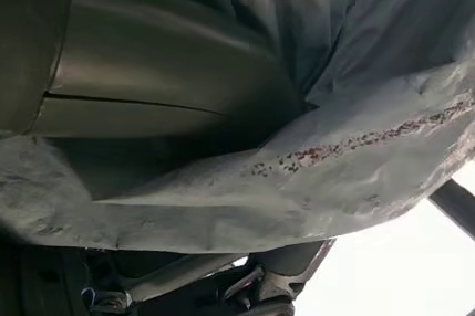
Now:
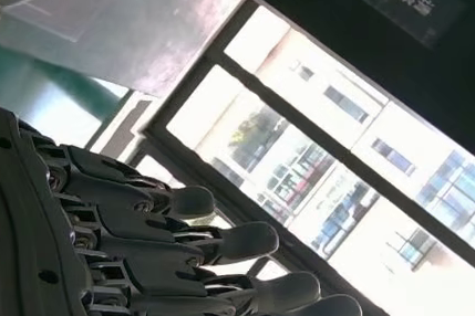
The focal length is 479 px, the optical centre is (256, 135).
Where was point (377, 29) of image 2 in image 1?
out of view
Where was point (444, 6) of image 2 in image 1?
out of view
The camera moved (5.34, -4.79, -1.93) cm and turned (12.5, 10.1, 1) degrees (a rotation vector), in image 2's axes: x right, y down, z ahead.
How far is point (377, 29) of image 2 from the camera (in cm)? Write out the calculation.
Same point in image 1: out of view, so can't triangulate
Depth: about 40.2 cm
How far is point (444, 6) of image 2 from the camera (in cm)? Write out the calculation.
Same point in image 1: out of view, so can't triangulate
Depth: about 38.9 cm
